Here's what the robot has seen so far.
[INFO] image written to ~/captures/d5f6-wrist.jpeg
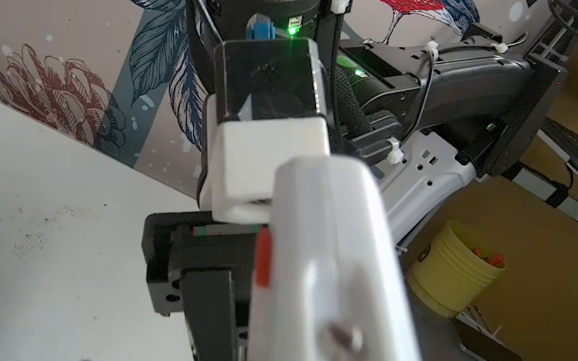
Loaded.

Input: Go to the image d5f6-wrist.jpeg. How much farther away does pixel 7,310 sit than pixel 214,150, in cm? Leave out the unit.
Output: 30.6
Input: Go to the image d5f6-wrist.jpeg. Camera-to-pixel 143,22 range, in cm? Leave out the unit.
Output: 64.5
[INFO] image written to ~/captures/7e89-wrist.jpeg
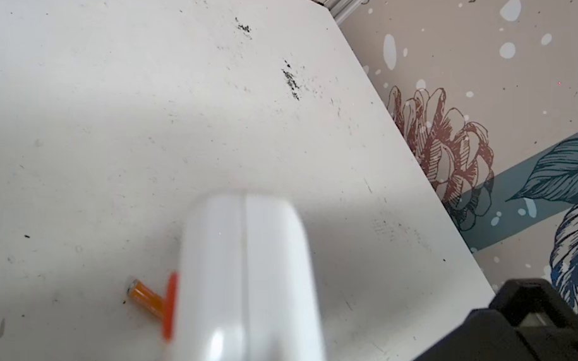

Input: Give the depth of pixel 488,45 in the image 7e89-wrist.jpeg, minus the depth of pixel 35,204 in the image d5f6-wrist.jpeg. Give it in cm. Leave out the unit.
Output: 21.4
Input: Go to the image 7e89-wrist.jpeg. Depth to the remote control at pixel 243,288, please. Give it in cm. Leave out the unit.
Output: 6.9
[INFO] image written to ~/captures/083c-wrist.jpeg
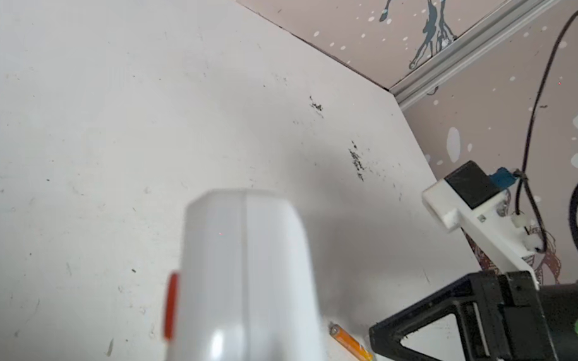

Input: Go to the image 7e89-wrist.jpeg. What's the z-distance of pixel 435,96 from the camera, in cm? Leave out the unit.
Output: 80.3
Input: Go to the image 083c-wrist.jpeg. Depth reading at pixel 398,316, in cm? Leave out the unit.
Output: 31.2
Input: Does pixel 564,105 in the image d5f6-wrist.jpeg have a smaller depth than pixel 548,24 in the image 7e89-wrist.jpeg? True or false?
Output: False.
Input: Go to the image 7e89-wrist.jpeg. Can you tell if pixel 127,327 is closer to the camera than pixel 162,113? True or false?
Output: True.
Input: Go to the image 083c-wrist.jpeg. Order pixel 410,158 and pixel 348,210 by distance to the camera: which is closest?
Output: pixel 348,210
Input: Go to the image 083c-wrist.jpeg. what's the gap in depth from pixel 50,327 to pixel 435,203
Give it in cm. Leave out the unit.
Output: 13.1
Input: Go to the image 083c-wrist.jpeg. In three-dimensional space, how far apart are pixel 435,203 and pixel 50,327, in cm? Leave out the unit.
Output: 27.4
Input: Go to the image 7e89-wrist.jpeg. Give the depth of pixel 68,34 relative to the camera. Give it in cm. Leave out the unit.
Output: 31.1
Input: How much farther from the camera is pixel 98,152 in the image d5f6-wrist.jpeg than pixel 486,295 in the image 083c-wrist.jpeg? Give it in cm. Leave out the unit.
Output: 39.9
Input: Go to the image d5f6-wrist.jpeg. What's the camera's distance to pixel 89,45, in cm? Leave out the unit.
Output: 65.8
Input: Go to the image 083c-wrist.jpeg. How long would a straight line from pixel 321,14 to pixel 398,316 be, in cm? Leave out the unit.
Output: 53.5
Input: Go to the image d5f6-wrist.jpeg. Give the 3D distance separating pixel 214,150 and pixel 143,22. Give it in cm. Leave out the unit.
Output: 62.1
